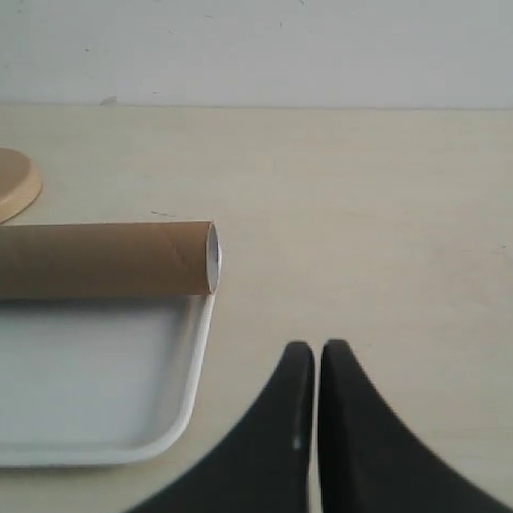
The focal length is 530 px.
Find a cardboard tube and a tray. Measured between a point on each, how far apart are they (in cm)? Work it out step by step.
Cardboard tube: at (102, 259), depth ≈ 34.3 cm
Tray: at (88, 382), depth ≈ 32.4 cm
Gap in the image plane ≈ 7.4 cm
Depth gap = 34.3 - 32.4 = 1.9 cm
Total distance = √(gap in the image plane² + depth gap²) = √(7.4² + 1.9²) = 7.6 cm
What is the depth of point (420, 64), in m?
0.631
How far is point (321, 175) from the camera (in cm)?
53.3
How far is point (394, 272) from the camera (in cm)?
41.5
